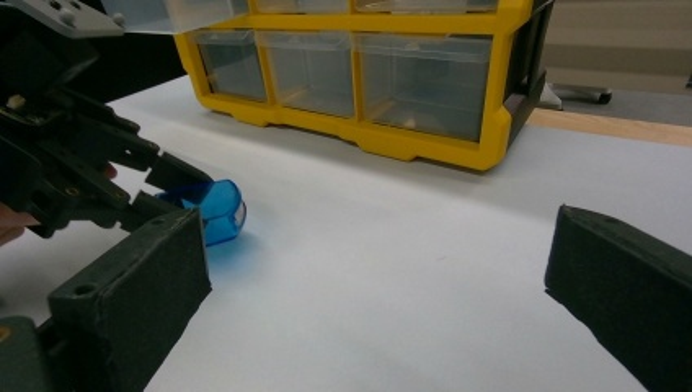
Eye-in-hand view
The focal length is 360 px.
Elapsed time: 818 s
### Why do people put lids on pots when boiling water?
A lid traps heat, so the water boils faster.

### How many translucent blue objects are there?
There is one translucent blue object.

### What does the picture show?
A black robotic gripper holds a small translucent blue object near a yellow storage unit with clear drawers, with another gripper's dark jaws in the foreground.

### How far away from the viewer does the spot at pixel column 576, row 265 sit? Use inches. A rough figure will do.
roughly 3 inches

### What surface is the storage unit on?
It stands on a smooth white tabletop.

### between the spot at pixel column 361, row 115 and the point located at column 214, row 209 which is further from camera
the spot at pixel column 361, row 115

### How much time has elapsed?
818 seconds have elapsed.

